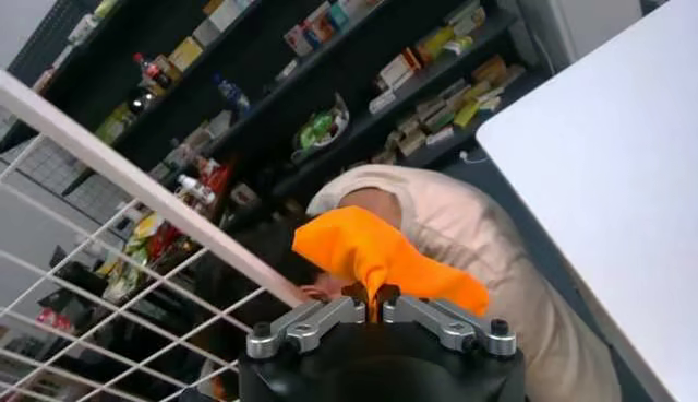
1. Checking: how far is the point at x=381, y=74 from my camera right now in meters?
Somewhere near 1.64 m.
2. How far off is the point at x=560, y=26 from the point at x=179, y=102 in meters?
roughly 1.69 m
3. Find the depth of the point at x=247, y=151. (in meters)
Depth: 1.93 m.
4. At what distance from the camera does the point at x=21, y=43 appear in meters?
Estimated at 1.56 m.
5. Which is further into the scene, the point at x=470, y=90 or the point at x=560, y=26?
Probably the point at x=470, y=90.
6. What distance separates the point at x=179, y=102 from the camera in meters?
Depth: 1.75 m.
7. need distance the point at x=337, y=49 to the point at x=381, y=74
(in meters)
Roughly 0.24 m.
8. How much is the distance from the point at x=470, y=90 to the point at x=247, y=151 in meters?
Around 1.18 m.
